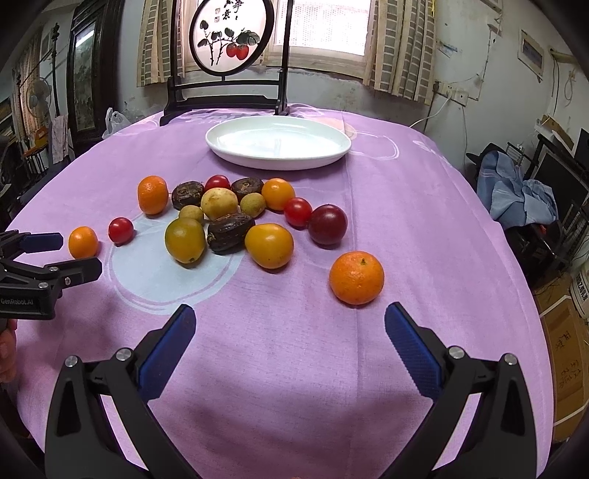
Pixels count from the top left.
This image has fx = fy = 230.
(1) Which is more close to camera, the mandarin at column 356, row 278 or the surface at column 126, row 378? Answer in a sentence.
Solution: The surface at column 126, row 378 is closest.
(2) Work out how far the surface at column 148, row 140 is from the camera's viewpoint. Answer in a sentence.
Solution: The depth is 40.5 centimeters.
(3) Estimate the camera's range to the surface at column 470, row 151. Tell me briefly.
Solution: Roughly 93.9 centimeters from the viewpoint.
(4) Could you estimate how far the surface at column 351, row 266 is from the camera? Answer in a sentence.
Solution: I'd estimate 16.6 centimeters.
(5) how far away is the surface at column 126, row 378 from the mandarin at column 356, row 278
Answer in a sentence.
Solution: It's about 15.1 centimeters.
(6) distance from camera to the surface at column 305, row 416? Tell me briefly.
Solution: Close to 10.8 centimeters.
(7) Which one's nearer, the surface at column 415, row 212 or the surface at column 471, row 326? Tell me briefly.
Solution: The surface at column 471, row 326, I think.
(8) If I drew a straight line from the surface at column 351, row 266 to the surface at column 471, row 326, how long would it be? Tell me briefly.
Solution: Looks like 13.7 centimeters.
